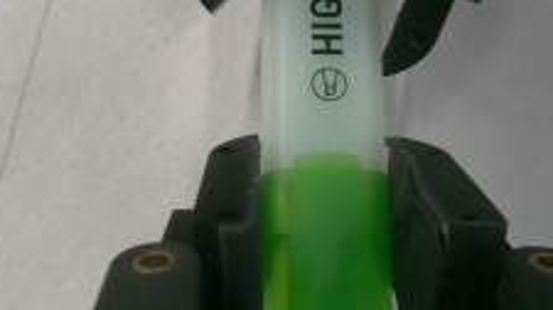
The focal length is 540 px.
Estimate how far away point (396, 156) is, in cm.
9.6
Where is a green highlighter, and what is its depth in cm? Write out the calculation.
Position in the image: (325, 195)
Endpoints: (263, 164), (383, 162)
Size in pixels = √((383 − 263)² + (164 − 162)²) = 120 px
Actual size ≈ 2.1 cm
Depth = focal length × actual size ÷ size in pixels = 540 × 2.1 ÷ 120 = 9.4 cm
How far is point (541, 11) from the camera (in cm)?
14.4
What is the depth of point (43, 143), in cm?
14.5
